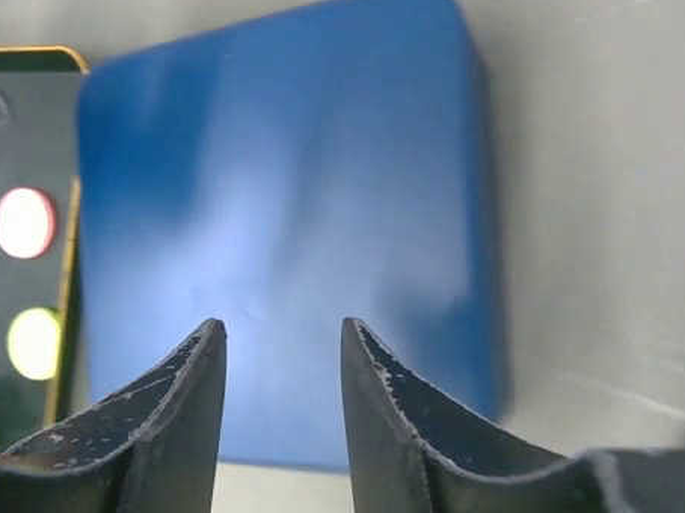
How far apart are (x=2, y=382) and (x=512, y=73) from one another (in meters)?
0.36

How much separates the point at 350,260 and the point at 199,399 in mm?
124

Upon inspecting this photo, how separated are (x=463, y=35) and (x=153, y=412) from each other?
179 mm

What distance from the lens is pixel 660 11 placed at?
24.7 cm

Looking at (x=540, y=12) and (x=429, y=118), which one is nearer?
(x=429, y=118)

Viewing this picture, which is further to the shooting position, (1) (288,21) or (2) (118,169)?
(2) (118,169)

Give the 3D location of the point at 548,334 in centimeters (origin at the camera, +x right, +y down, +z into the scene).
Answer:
(8.8, 3.3, 25.9)

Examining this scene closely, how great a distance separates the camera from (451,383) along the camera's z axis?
0.21 m

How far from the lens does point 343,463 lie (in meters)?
0.22

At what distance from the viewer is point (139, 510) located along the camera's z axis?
0.06m

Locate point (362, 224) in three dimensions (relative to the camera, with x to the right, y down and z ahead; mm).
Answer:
(7, -12, 218)

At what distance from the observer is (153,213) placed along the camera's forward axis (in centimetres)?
25.3

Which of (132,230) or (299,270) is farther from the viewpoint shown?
(132,230)

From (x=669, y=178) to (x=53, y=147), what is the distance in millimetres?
341

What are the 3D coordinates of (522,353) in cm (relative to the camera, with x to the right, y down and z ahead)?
(7.8, 4.2, 26.3)

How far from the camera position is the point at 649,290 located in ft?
0.81

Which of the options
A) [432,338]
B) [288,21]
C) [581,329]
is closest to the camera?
[432,338]

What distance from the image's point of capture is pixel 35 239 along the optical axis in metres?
0.37

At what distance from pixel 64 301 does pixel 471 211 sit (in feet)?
0.83

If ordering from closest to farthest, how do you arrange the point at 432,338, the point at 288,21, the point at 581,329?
1. the point at 432,338
2. the point at 288,21
3. the point at 581,329

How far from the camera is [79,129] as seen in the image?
10.67 inches

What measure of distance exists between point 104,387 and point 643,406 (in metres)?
0.23

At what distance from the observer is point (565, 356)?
25.7 centimetres
